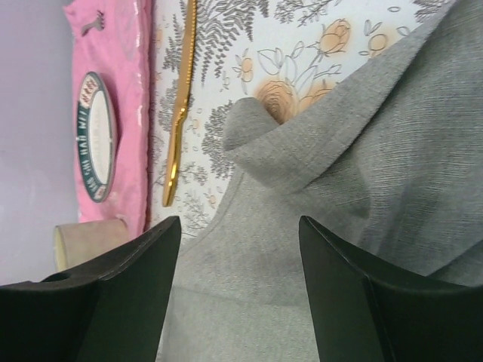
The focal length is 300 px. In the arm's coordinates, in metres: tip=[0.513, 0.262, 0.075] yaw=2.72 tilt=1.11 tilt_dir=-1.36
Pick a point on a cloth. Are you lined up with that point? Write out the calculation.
Cloth: at (379, 160)
Where the gripper would land if it went straight down: (302, 212)
Offset right in the picture ≈ 0.052 m
Offset up in the picture ≈ 0.031 m
Picture right, in the arm's axes = (cos(yaw), sin(yaw)) = (cos(2.72), sin(2.72)) = (-0.912, 0.409)
Picture up, in the arm's axes = (-sin(yaw), cos(yaw)) = (-0.409, -0.912)
Move = offset right × picture right + offset up × picture up = 0.052 × (-0.912, 0.409) + 0.031 × (-0.409, -0.912) = (-0.060, -0.007) m
Target = tip + move = (0.513, 0.262) + (-0.060, -0.007) = (0.453, 0.255) m
Length of the move = √((-0.060)² + (-0.007)²) = 0.060 m
Lined up (within 0.02 m)? 0.060 ≥ 0.02, so no
